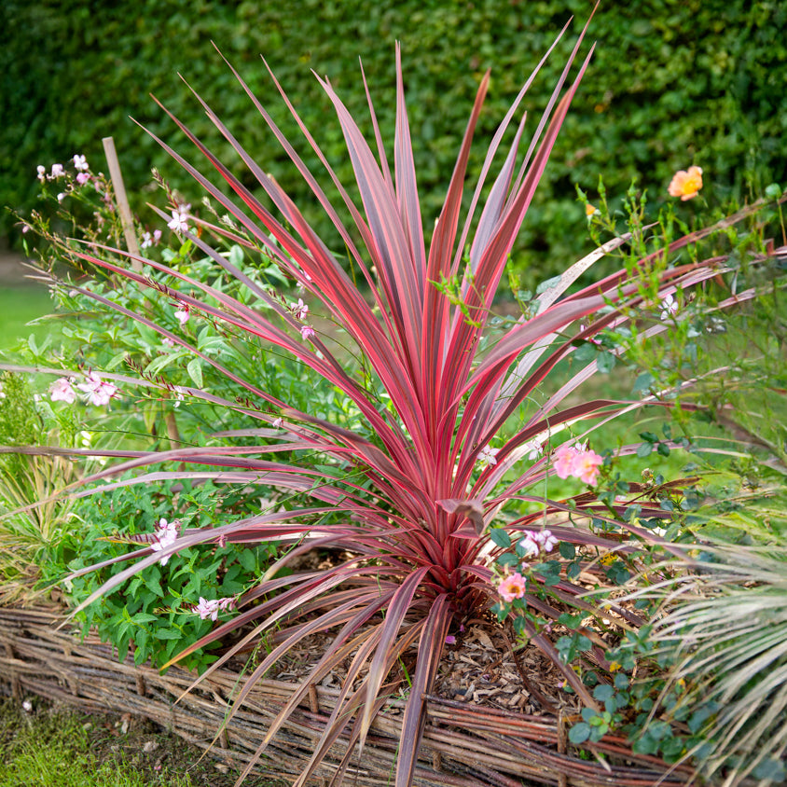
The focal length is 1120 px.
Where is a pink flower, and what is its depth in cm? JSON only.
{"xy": [164, 538], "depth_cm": 175.3}
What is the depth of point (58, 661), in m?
2.103
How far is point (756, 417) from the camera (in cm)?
162.6
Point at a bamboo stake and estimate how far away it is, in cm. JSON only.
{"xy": [121, 200], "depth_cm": 225.5}
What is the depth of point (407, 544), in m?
1.873
